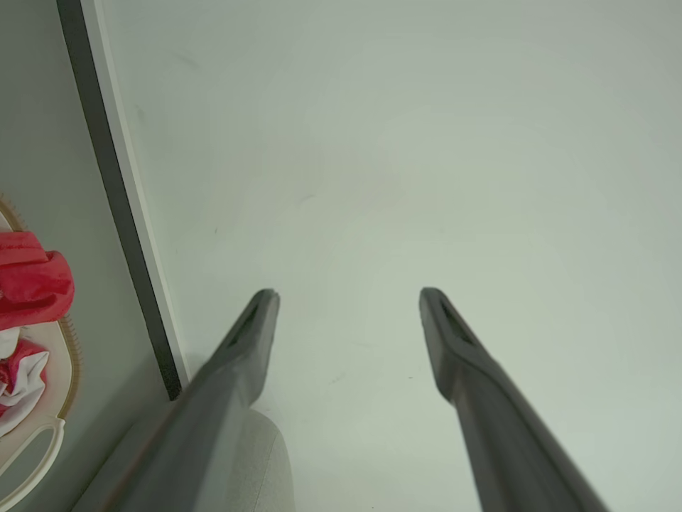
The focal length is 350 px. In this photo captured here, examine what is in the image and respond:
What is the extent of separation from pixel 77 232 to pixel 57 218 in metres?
0.04

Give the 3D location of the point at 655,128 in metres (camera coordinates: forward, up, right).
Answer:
(0.518, 0.195, 0.479)

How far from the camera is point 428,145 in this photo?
22.10 inches

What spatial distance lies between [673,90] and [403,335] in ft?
1.94

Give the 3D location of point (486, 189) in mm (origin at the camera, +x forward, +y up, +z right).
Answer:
(584, 111, 244)

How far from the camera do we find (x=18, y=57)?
1.512ft

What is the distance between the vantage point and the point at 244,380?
7.9cm

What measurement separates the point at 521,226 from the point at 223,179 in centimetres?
52.9

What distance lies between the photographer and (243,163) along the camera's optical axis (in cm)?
60.0

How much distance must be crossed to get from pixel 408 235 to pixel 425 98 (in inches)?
8.79

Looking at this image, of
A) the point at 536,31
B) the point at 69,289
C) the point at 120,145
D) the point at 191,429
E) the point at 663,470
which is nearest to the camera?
the point at 191,429

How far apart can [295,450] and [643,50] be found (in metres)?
1.09

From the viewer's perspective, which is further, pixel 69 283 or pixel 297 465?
pixel 297 465

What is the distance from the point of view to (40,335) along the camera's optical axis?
0.39 metres

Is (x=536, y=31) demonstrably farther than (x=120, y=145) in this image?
No

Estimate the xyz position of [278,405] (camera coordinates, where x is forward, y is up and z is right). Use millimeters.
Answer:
(858, -379, -157)

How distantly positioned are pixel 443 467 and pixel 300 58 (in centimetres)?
100.8

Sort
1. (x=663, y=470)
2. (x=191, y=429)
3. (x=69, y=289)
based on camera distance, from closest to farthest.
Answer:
(x=191, y=429), (x=69, y=289), (x=663, y=470)

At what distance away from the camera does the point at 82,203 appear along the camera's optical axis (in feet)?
1.92

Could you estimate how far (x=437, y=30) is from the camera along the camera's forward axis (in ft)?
1.62

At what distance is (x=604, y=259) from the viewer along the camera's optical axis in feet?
2.02

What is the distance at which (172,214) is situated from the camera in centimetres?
65.4
